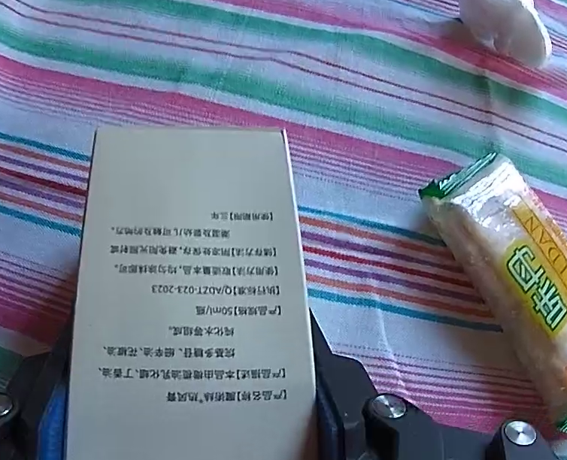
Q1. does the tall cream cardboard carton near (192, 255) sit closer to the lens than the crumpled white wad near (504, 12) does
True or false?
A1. True

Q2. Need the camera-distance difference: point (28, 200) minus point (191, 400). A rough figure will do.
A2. Point (28, 200) sits 6 centimetres further back.

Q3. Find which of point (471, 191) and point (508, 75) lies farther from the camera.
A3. Point (508, 75), it's more distant.

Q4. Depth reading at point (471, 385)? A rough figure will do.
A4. Approximately 15 centimetres.

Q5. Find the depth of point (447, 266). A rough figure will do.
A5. Roughly 17 centimetres from the viewpoint.

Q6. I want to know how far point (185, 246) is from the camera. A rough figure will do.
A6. 10 centimetres or so.

